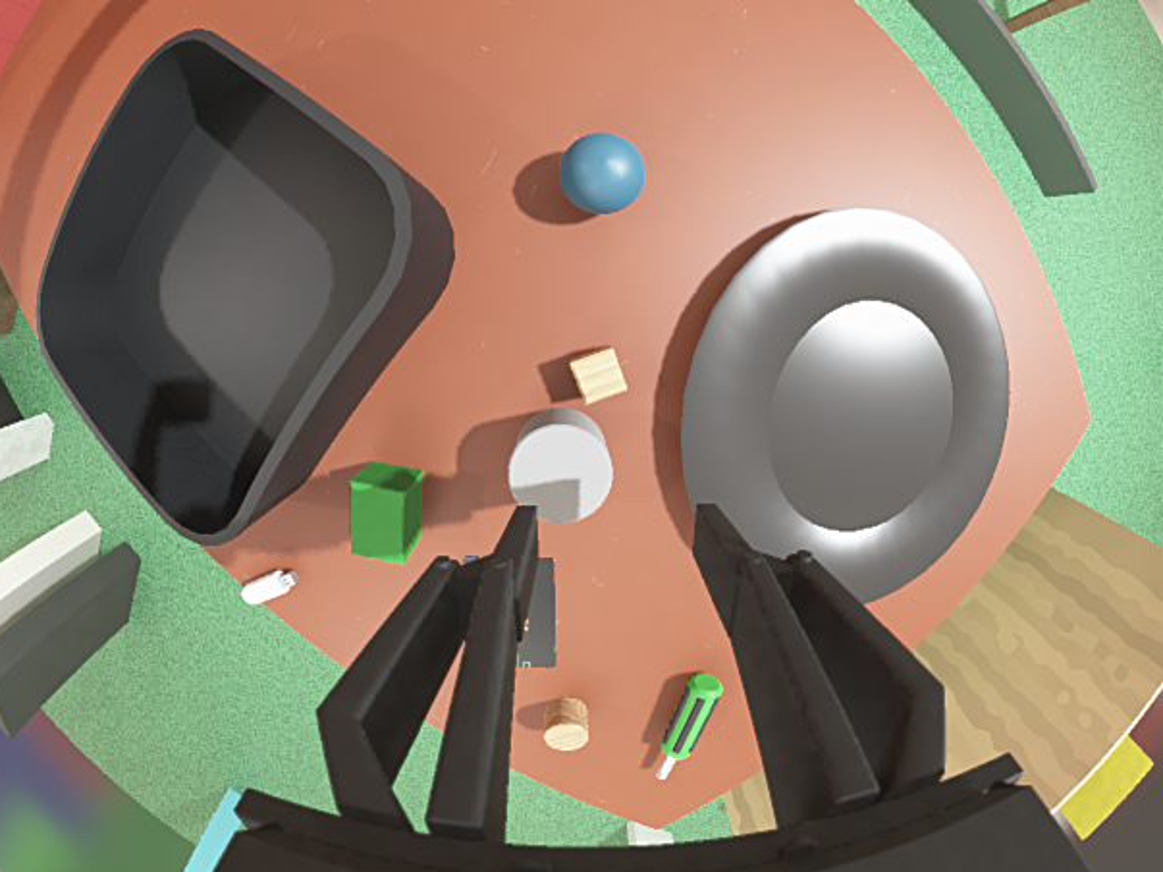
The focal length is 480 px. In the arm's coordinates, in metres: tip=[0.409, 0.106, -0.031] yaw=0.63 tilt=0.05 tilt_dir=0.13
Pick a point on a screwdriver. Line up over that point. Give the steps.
Screwdriver: pixel (689, 720)
Going straight down, the gripper lands at: (605, 479)
Gap right in the picture: about 0.063 m
Gap up in the picture: about -0.183 m
Picture right, in the arm's axes = (cos(yaw), sin(yaw)) = (cos(0.63), sin(0.63)) = (0.808, 0.589)
Picture up, in the arm's axes = (-sin(yaw), cos(yaw)) = (-0.589, 0.808)
Move = gap right * picture right + gap up * picture up = 0.063 * (0.808, 0.589) + (-0.183) * (-0.589, 0.808) = (0.159, -0.111) m
Target = tip + move = (0.409, 0.106) + (0.159, -0.111) = (0.568, -0.005) m
Distance to move = sqrt(0.159^2 + (-0.111)^2) = 0.194 m
Lined up before the move (within 0.02 m)? 0.194 >= 0.02, so no
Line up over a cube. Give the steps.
Cube: pixel (598, 375)
Going straight down, the gripper lands at: (605, 479)
Gap right in the picture: about -0.001 m
Gap up in the picture: about 0.046 m
Picture right, in the arm's axes = (cos(yaw), sin(yaw)) = (cos(0.63), sin(0.63)) = (0.808, 0.589)
Picture up, in the arm's axes = (-sin(yaw), cos(yaw)) = (-0.589, 0.808)
Move = gap right * picture right + gap up * picture up = -0.001 * (0.808, 0.589) + 0.046 * (-0.589, 0.808) = (-0.028, 0.037) m
Target = tip + move = (0.409, 0.106) + (-0.028, 0.037) = (0.381, 0.143) m
Distance to move = sqrt((-0.028)^2 + 0.037^2) = 0.046 m
Lined up before the move (within 0.02 m)? 0.046 >= 0.02, so no
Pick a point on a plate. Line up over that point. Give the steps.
Plate: pixel (849, 398)
Going straight down, the gripper lands at: (605, 479)
Gap right in the picture: about 0.145 m
Gap up in the picture: about 0.033 m
Picture right, in the arm's axes = (cos(yaw), sin(yaw)) = (cos(0.63), sin(0.63)) = (0.808, 0.589)
Picture up, in the arm's axes = (-sin(yaw), cos(yaw)) = (-0.589, 0.808)
Move = gap right * picture right + gap up * picture up = 0.145 * (0.808, 0.589) + 0.033 * (-0.589, 0.808) = (0.098, 0.112) m
Target = tip + move = (0.409, 0.106) + (0.098, 0.112) = (0.507, 0.218) m
Distance to move = sqrt(0.098^2 + 0.112^2) = 0.149 m
Lined up before the move (within 0.02 m)? 0.149 >= 0.02, so no
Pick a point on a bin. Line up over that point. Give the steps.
Bin: pixel (230, 282)
Going straight down, the gripper lands at: (605, 479)
Gap right in the picture: about -0.213 m
Gap up in the picture: about 0.111 m
Picture right, in the arm's axes = (cos(yaw), sin(yaw)) = (cos(0.63), sin(0.63)) = (0.808, 0.589)
Picture up, in the arm's axes = (-sin(yaw), cos(yaw)) = (-0.589, 0.808)
Move = gap right * picture right + gap up * picture up = -0.213 * (0.808, 0.589) + 0.111 * (-0.589, 0.808) = (-0.237, -0.036) m
Target = tip + move = (0.409, 0.106) + (-0.237, -0.036) = (0.172, 0.070) m
Distance to move = sqrt((-0.237)^2 + (-0.036)^2) = 0.240 m
Lined up before the move (within 0.02 m)? 0.240 >= 0.02, so no
